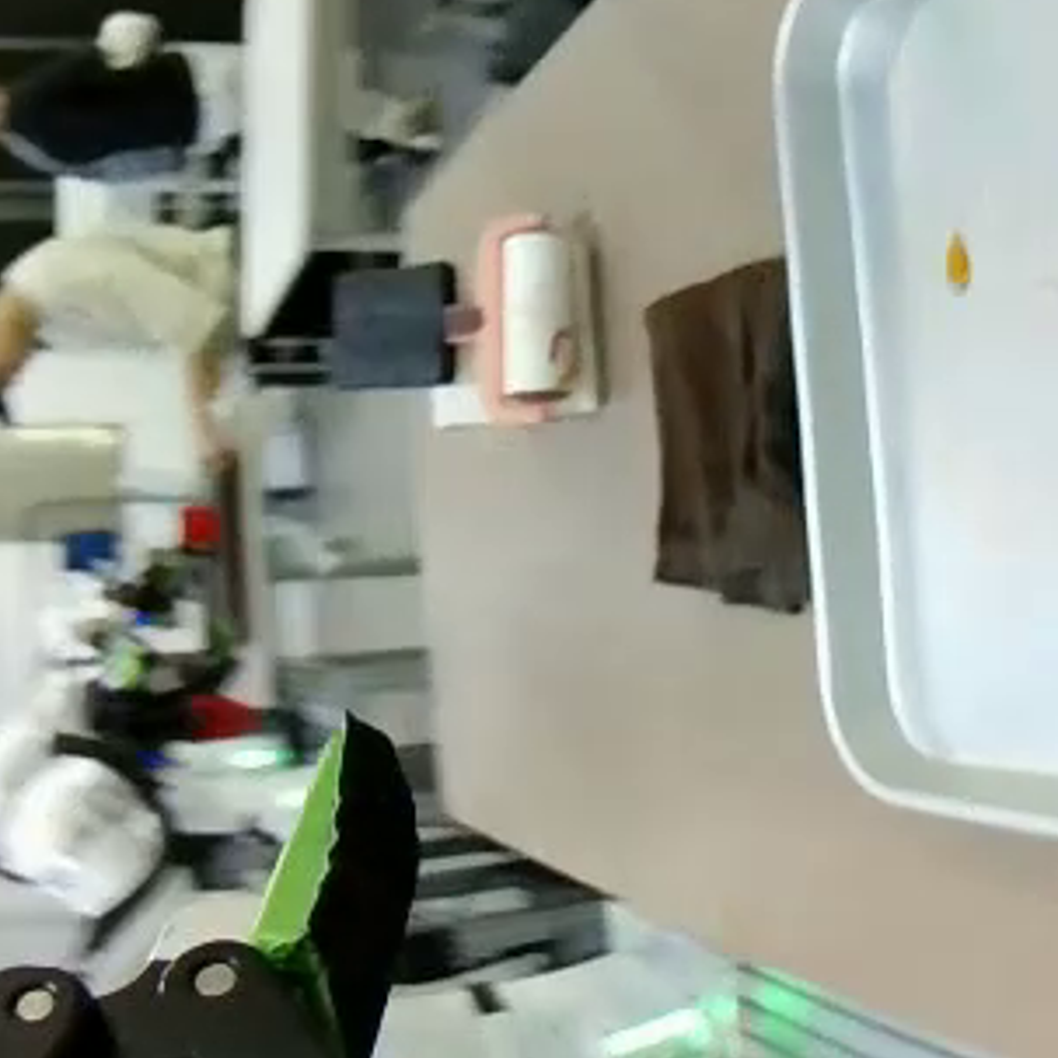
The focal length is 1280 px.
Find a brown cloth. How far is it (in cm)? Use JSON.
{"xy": [721, 354], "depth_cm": 65.9}
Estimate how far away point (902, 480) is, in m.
0.529
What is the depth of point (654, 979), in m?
1.020
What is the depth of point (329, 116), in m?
2.059
